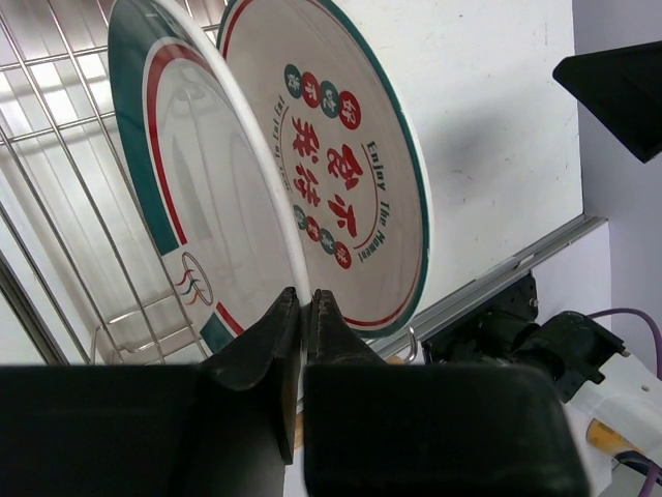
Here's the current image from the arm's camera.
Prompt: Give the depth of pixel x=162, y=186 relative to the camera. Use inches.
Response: 9.5 in

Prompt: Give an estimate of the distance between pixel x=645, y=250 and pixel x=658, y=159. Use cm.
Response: 14.0 cm

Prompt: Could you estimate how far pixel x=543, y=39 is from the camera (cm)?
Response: 48.7 cm

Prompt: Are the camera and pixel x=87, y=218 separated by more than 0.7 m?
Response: Nope

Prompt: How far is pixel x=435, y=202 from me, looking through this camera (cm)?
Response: 45.9 cm

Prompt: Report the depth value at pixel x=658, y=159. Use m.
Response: 0.544 m

